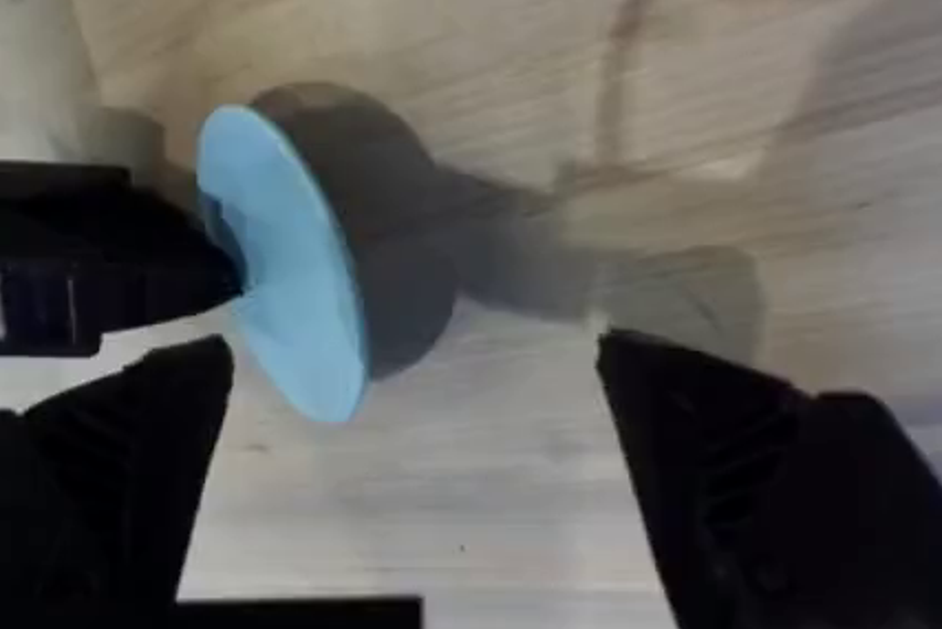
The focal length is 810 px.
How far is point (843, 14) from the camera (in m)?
0.206
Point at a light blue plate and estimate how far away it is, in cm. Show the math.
Location: (270, 219)
Endpoints: (231, 106), (338, 419)
Size in pixels = √((338 - 231)² + (419 - 106)²) = 331 px
Actual size ≈ 10.9 cm
Distance = focal length × actual size / size in pixels = 810 × 10.9 / 331 = 26.7 cm
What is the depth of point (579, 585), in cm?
30.2
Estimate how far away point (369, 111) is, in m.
0.277
